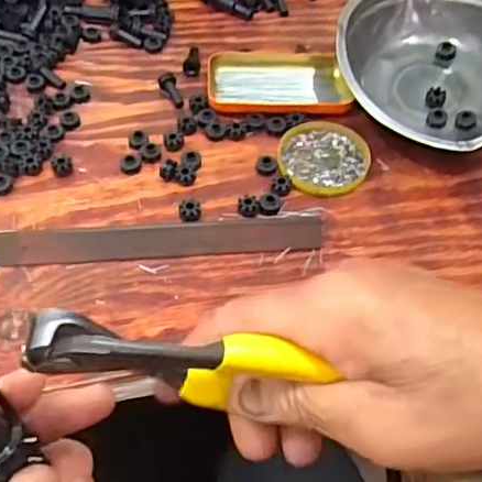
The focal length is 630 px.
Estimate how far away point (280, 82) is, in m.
0.632
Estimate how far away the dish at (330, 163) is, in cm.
58.5
